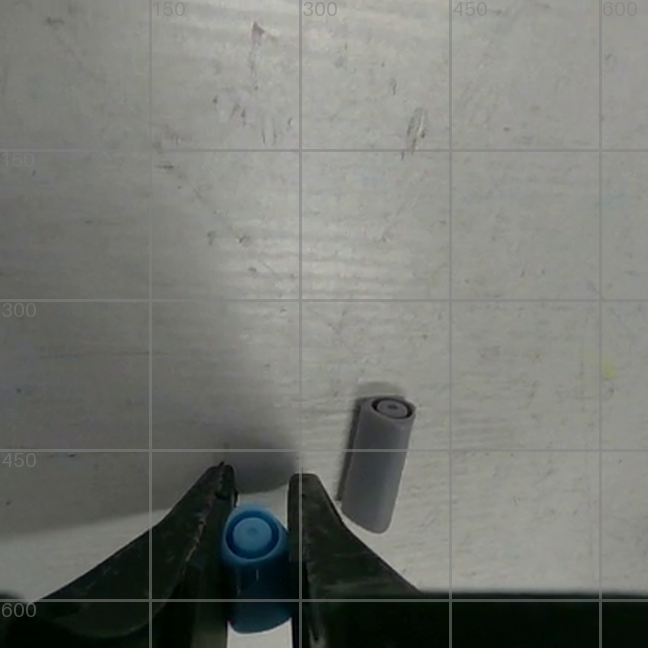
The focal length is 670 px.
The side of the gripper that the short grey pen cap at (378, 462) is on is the right.
